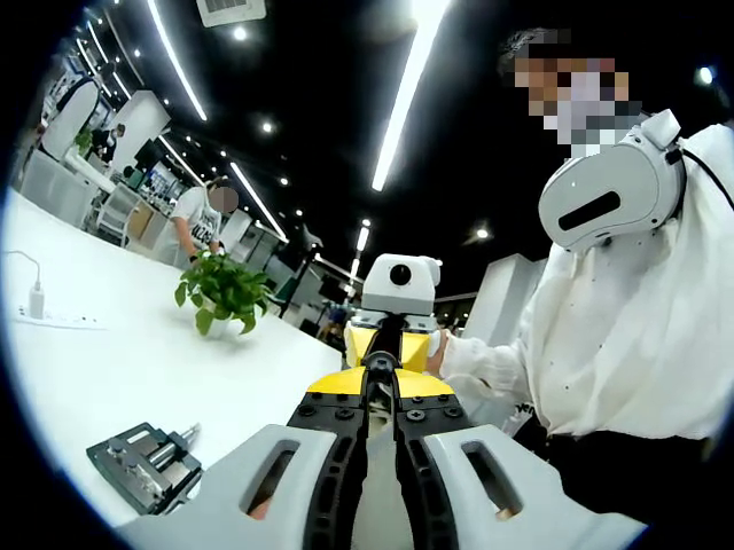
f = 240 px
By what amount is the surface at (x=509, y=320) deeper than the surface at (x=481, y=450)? Around 7.0 ft
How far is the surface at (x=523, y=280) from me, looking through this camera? Around 7.8 ft
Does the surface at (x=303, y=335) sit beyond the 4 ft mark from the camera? Yes
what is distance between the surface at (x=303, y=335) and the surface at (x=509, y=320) Around 6.5 ft
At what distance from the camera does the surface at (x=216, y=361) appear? Around 1.8 ft
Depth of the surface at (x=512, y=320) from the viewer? Around 7.2 ft
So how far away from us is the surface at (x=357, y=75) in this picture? Around 6.1 ft
